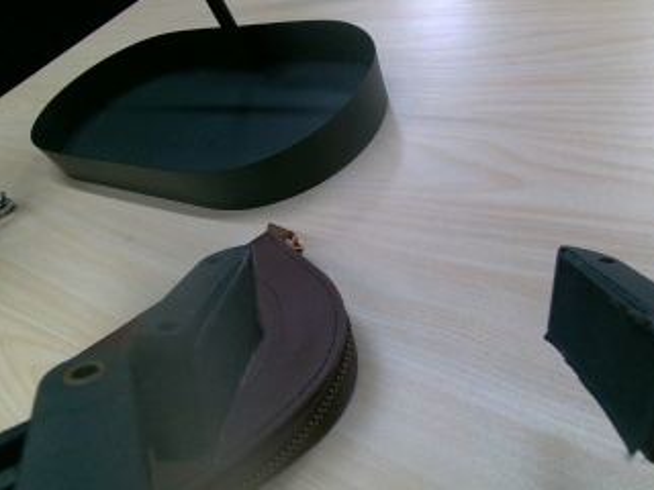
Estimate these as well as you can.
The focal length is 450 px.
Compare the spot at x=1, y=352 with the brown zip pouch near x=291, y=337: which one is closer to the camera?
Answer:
the brown zip pouch near x=291, y=337
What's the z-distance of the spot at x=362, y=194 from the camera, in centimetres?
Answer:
23.2 cm
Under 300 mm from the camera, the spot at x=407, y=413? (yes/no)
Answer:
yes
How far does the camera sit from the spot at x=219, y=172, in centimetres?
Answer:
23.5 cm
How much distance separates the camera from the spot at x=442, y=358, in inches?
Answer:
6.4 in
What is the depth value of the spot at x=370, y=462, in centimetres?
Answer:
14.8 cm
